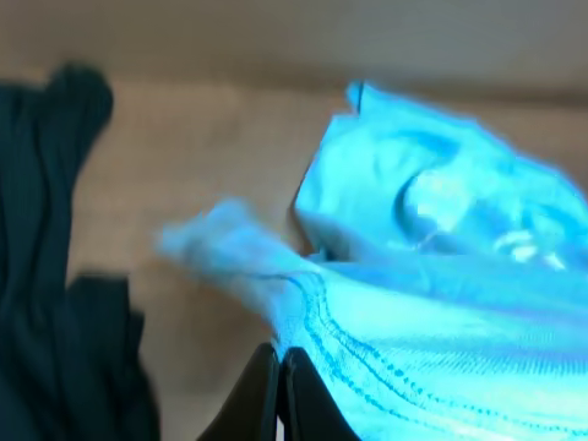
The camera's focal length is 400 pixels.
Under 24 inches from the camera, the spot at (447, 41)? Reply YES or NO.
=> YES
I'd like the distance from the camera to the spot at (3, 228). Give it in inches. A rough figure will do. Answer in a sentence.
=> The camera depth at the spot at (3, 228) is 16 inches.
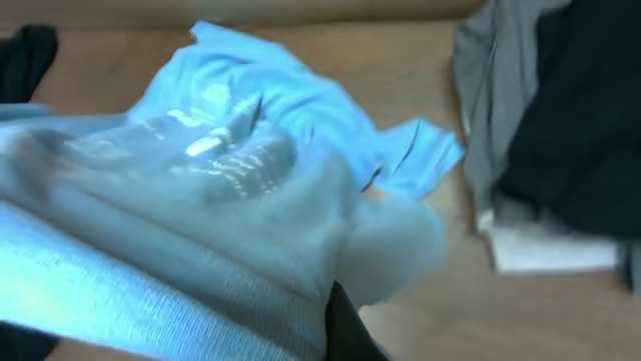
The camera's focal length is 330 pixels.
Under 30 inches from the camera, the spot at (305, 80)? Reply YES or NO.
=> YES
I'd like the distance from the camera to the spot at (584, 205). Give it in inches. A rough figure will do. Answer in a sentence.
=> The camera depth at the spot at (584, 205) is 9 inches.
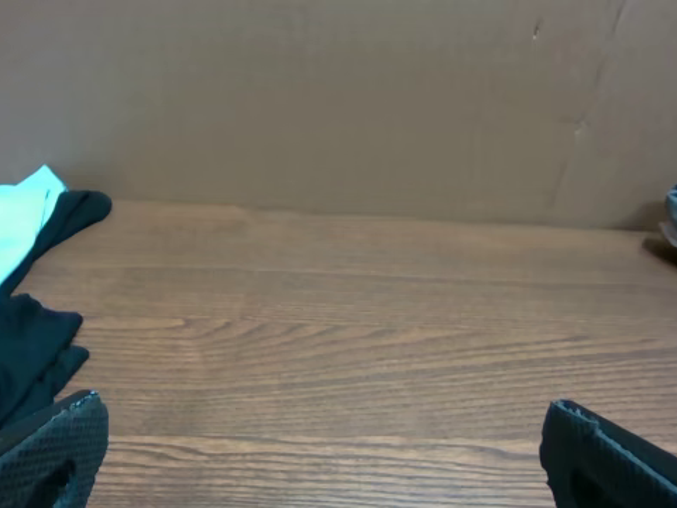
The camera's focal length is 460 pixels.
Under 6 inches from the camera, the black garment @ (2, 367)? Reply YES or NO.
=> NO
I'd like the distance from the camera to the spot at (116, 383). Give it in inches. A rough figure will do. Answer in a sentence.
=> The camera depth at the spot at (116, 383) is 13 inches.
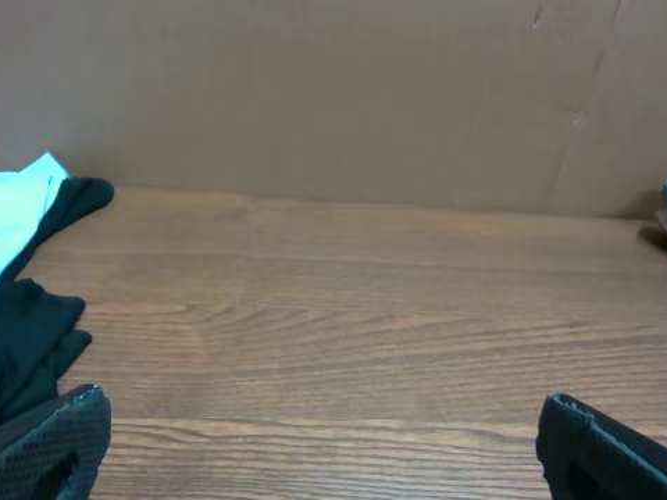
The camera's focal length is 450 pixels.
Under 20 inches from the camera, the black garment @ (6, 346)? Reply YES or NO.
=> YES
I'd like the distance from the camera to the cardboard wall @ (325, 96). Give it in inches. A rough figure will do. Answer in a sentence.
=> The camera depth at the cardboard wall @ (325, 96) is 22 inches.
